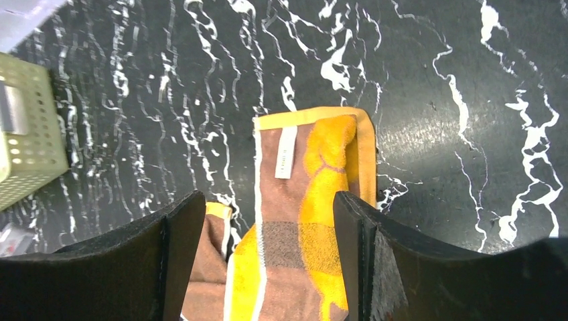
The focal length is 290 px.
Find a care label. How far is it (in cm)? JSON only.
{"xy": [285, 158], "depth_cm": 29.1}
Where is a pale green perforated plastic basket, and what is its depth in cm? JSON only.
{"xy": [32, 152], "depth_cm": 43.0}
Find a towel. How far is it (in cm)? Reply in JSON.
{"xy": [278, 282], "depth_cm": 29.4}
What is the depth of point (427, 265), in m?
0.06
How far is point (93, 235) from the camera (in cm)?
44.9
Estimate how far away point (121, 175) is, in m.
0.42
